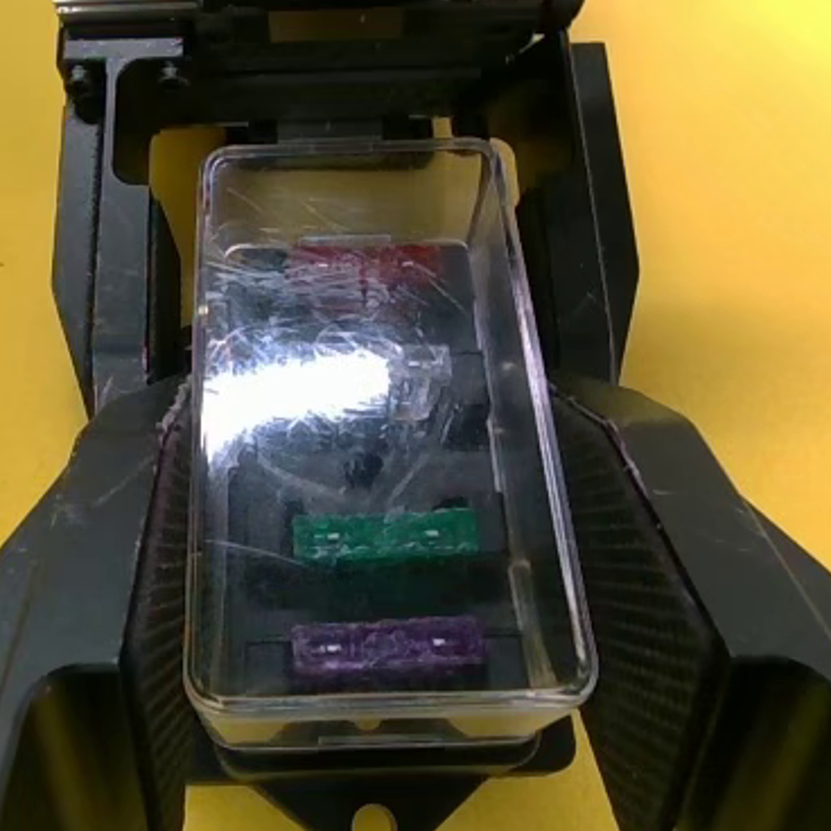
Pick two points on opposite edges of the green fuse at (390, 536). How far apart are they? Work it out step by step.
Actual size: about 1.7 cm
Opposite edges: (293, 542), (476, 531)
Size in pixels = sqrt((476 - 293)^2 + (542 - 531)^2) = 183 px
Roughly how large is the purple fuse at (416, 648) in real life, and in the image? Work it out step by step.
Actual size: about 1.6 cm
Opposite edges: (294, 656), (484, 645)
Size in pixels = sqrt((484 - 294)^2 + (656 - 645)^2) = 190 px
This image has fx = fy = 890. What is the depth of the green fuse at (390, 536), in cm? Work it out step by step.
Distance = focal length * actual size / size in pixels = 890 * 1.7 / 183 = 8.3 cm
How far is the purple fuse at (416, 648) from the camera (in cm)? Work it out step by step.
Distance = focal length * actual size / size in pixels = 890 * 1.6 / 190 = 7.5 cm
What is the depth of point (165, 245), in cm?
11.8
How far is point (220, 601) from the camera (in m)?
0.079
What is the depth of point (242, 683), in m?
0.075
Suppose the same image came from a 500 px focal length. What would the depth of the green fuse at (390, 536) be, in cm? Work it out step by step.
Distance = focal length * actual size / size in pixels = 500 * 1.7 / 183 = 4.6 cm
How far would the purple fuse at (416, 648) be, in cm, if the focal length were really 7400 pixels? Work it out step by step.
Distance = focal length * actual size / size in pixels = 7400 * 1.6 / 190 = 62.3 cm
